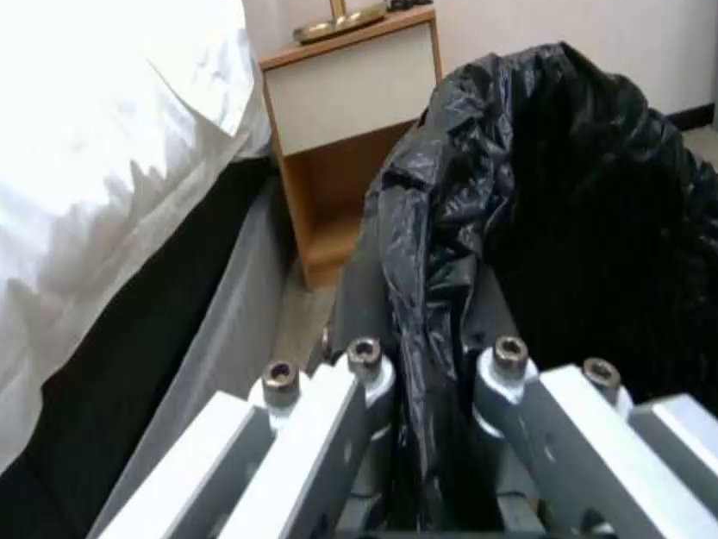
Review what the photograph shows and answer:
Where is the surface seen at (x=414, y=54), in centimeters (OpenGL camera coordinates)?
(12.0, 34.7, -89.1)

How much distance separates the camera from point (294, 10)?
115.7 centimetres

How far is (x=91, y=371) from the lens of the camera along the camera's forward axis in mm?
458

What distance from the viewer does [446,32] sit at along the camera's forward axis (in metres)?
1.172

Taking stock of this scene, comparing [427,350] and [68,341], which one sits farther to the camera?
[68,341]

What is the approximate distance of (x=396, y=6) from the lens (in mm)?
1116

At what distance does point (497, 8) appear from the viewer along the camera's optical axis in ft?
3.758

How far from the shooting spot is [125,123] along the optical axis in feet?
1.671

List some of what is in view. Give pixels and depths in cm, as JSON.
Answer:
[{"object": "black bag liner", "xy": [561, 206], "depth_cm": 18.9}]

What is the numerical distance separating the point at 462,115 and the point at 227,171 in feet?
2.813

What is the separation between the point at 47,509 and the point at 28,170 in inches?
8.89

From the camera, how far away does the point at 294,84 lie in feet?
3.014

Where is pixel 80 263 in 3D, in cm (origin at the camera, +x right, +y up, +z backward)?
(-25.3, 0.4, -38.8)

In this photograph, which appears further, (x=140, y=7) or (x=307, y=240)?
(x=307, y=240)

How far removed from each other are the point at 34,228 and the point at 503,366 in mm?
382

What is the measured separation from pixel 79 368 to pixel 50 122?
0.610ft

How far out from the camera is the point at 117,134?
487mm

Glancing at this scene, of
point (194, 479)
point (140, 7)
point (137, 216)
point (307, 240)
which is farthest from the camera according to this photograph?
point (307, 240)
